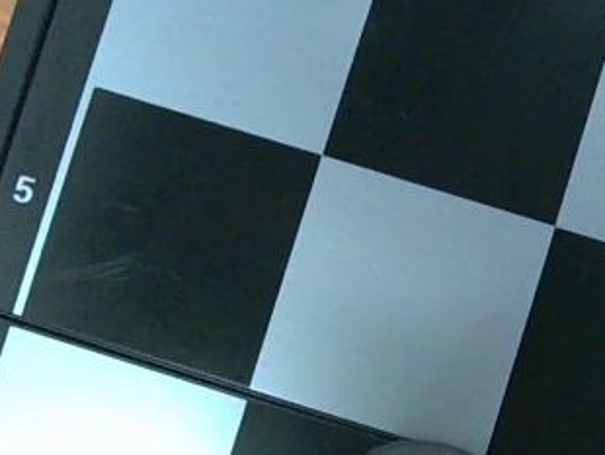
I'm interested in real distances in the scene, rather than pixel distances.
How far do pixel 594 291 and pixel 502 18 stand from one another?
0.123ft

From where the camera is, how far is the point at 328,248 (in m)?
0.10

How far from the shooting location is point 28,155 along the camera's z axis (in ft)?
0.35

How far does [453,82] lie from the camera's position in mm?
99

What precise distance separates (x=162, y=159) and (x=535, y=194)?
0.05 meters

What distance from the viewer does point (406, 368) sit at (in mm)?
96

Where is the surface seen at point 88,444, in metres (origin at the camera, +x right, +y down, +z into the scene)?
(-0.027, 0.028, 0.103)

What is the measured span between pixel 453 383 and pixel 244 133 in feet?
0.14

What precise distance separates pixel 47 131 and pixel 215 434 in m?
0.04

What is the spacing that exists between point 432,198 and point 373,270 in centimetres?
1.2

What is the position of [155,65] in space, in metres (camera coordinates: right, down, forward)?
(-0.019, -0.021, 0.106)

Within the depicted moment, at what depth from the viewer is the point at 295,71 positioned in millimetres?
103

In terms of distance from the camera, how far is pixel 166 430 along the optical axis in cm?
10.1

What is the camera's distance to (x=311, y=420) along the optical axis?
0.321 ft

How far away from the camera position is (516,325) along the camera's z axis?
95 millimetres

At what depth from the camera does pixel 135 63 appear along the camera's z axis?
0.11 meters

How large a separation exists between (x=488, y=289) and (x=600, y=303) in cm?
1.4

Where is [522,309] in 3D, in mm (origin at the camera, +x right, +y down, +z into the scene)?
(28, 10, 95)
